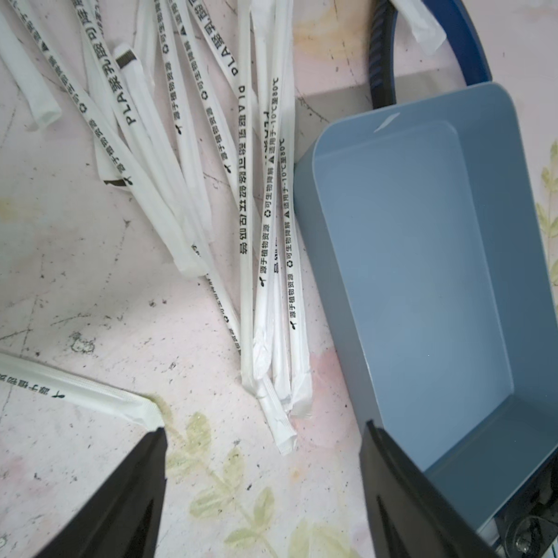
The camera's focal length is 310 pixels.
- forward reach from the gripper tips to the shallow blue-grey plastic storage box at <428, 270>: 6.2 inches.
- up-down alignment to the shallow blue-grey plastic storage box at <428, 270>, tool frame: Down by 0.8 inches.
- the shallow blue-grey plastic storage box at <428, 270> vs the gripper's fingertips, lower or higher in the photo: Higher.
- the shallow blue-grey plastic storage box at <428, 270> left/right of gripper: Right.
